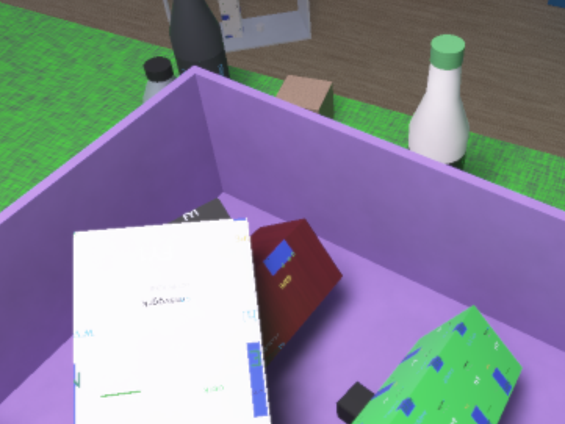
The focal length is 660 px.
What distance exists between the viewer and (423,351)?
0.54 metres

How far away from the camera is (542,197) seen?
2.506ft

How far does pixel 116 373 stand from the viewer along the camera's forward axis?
49.0cm

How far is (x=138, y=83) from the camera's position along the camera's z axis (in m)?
0.99

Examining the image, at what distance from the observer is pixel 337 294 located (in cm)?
69.3

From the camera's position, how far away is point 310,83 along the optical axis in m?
0.86

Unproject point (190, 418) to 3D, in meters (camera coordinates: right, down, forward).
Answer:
(-0.066, 0.148, 0.475)

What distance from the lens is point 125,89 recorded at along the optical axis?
0.98 meters

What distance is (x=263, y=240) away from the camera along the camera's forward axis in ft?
2.06

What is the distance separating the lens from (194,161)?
2.459 ft

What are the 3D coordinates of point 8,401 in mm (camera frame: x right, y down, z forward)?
(-256, 179, 647)

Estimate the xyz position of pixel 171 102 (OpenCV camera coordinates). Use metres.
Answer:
(-0.108, -0.107, 0.684)
